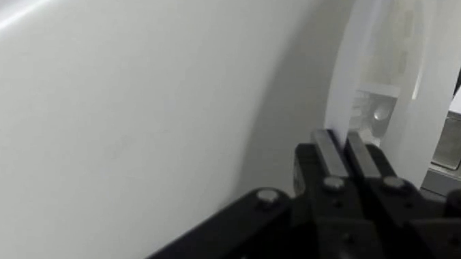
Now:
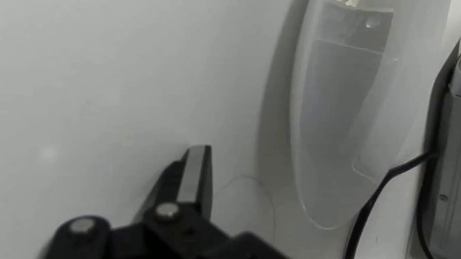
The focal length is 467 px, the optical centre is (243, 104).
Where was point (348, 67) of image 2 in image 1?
hidden
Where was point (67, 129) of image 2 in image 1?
out of view
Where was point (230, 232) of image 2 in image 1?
out of view
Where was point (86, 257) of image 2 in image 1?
on the gripper
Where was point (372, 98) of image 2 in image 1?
hidden
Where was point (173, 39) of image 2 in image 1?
out of view
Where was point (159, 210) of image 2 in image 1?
out of view
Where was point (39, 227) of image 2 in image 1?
out of view
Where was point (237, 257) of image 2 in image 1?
on the gripper
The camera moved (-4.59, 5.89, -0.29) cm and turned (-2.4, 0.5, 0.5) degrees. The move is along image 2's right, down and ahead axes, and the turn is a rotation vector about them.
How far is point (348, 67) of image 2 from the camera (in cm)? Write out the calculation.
Same point in image 1: hidden, so can't triangulate
Depth ≈ 24.0 cm
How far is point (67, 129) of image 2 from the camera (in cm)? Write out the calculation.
Same point in image 1: out of view, so can't triangulate
Depth ≈ 11.3 cm
